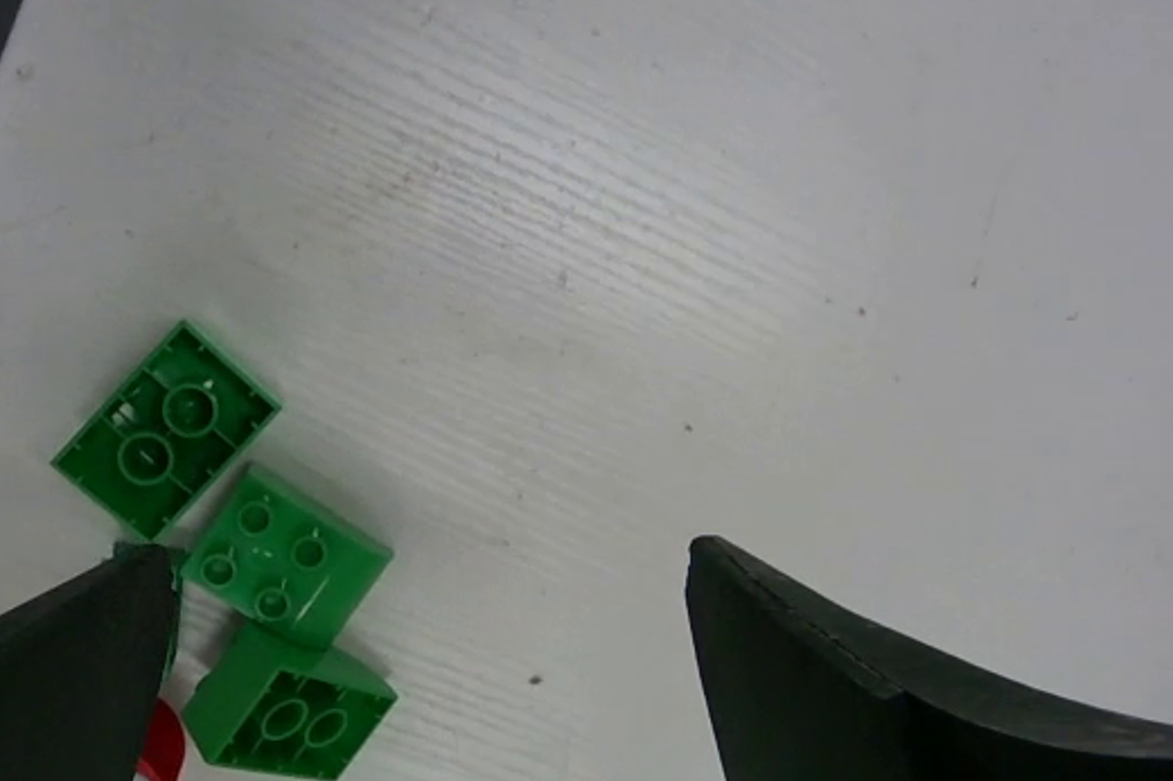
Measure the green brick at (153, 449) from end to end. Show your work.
Real size ≈ 4.6 cm
Endpoints: (104, 504), (231, 364)
Size in the image = sqrt((231 - 104)^2 + (504 - 364)^2) = 189 px
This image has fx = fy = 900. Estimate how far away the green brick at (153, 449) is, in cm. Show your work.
Depth = focal length * real size / size in the image = 900 * 4.6 / 189 = 21.9 cm
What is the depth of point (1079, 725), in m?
0.071
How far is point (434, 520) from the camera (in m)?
0.252
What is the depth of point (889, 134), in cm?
25.6
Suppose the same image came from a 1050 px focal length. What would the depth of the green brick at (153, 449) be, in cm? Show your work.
Depth = focal length * real size / size in the image = 1050 * 4.6 / 189 = 25.6 cm
